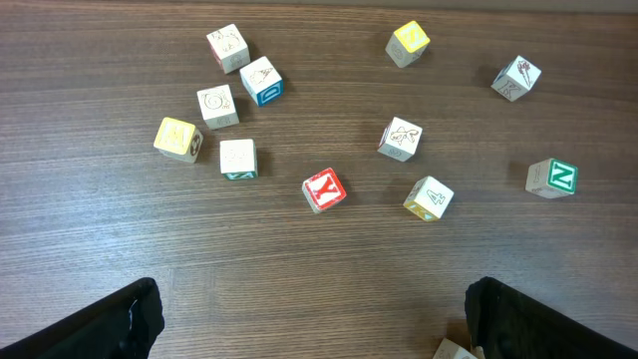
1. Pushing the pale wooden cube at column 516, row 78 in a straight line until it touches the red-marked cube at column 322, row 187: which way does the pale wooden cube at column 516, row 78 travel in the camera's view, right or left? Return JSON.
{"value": "left"}
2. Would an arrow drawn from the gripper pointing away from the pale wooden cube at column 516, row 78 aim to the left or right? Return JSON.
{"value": "left"}
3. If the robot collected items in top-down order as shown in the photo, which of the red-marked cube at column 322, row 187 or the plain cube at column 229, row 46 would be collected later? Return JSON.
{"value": "the red-marked cube"}
